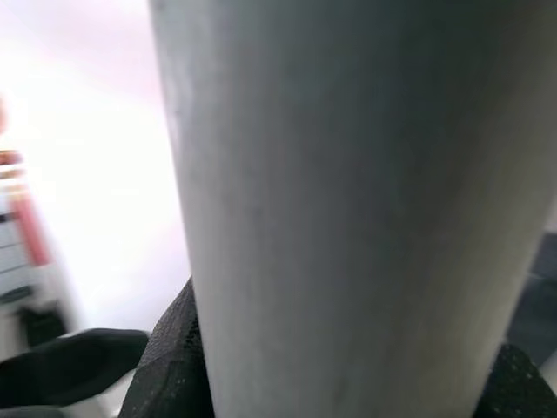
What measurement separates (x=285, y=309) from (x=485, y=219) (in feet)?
0.094

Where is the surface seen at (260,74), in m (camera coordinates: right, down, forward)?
(-0.002, -0.015, 0.040)

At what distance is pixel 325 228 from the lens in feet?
0.146

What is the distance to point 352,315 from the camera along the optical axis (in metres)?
0.049

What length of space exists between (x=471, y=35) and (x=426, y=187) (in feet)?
0.054

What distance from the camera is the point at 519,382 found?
0.212ft

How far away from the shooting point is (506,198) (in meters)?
0.045

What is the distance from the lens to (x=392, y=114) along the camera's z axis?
1.53 inches

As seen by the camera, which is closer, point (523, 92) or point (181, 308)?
point (523, 92)

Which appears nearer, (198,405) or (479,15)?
(479,15)

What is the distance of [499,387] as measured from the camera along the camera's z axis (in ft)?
0.209

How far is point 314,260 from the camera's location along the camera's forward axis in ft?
0.151

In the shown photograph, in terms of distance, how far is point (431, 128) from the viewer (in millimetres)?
39

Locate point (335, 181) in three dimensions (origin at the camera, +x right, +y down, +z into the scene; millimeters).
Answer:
(7, -3, 42)

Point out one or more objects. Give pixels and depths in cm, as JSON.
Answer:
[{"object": "leg", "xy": [348, 200], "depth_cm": 4.3}]
